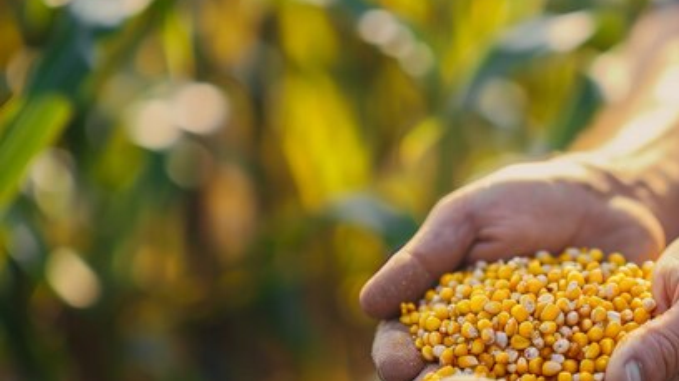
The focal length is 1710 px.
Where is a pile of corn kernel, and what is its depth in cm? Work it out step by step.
Pixel: (531, 318)
Edge pixels: (415, 338), (651, 298)
Size in the image = √((651 − 415)² + (338 − 298)²) = 239 px
Actual size ≈ 11.0 cm
Depth = focal length × actual size / size in the image = 1710 × 11.0 / 239 = 78.7 cm
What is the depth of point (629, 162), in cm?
87.7
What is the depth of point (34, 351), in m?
1.098
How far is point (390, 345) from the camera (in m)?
0.782
